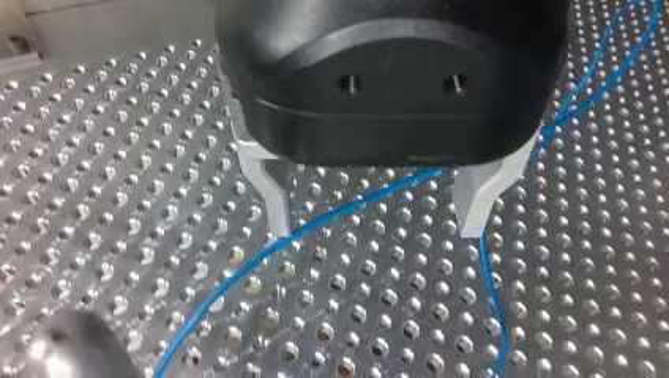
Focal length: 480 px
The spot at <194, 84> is 0 mm above the table.
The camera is 232 mm above the table.
